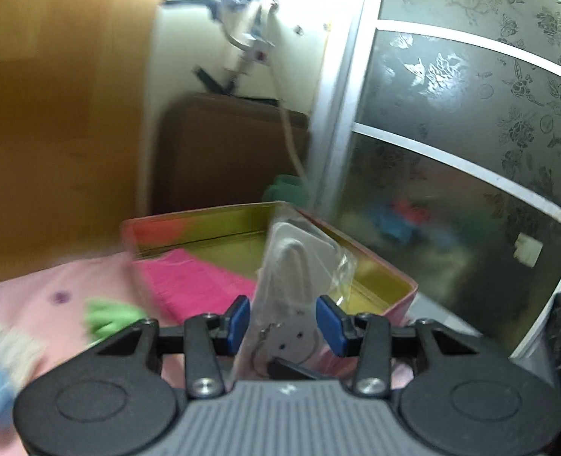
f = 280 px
At what distance from the camera does the spot at (x=340, y=17) appear?
A) 30.3 cm
B) 94.8 cm
C) 167.7 cm
D) 53.6 cm
=> D) 53.6 cm
At what distance from the camera does the spot at (x=384, y=414) appear?
A) 1.1 cm
B) 4.8 cm
C) 2.9 cm
D) 1.8 cm
=> B) 4.8 cm
At what distance from the camera does the spot at (x=303, y=80) appear?
A) 110.0 cm
B) 58.2 cm
=> B) 58.2 cm
At what distance from the camera does the spot at (x=369, y=118) appear?
A) 60.0 cm
B) 24.1 cm
C) 94.8 cm
D) 38.0 cm
=> A) 60.0 cm
